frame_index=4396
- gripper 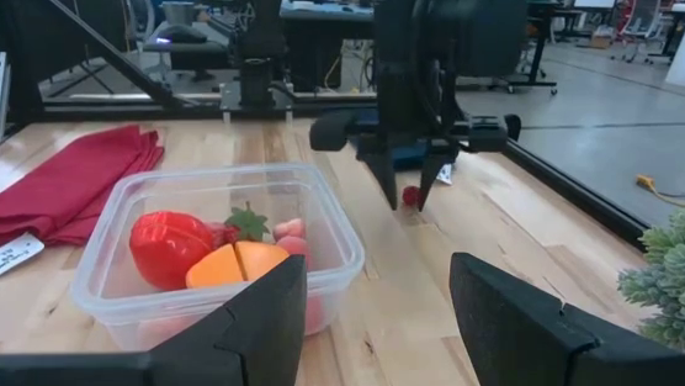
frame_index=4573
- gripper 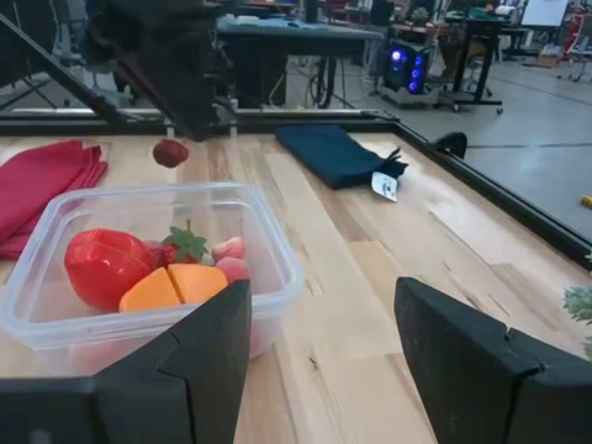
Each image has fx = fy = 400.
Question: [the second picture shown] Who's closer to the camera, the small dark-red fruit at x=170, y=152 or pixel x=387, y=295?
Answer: The small dark-red fruit at x=170, y=152.

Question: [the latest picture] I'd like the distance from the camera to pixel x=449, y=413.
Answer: Around 3.1 in.

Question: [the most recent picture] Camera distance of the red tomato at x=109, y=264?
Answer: Around 11.0 in.

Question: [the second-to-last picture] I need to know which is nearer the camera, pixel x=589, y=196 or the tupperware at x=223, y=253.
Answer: The tupperware at x=223, y=253.

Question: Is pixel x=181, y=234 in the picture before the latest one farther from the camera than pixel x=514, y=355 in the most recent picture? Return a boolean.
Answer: True

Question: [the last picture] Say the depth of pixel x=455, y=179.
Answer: Around 23.3 in.

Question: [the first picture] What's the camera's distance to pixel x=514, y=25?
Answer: Around 11.0 in.

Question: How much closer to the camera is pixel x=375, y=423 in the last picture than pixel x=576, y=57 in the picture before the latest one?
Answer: 194.9 in.

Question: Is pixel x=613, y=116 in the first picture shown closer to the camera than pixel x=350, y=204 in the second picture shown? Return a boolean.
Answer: False

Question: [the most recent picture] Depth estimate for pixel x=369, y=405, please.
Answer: Around 9.9 in.

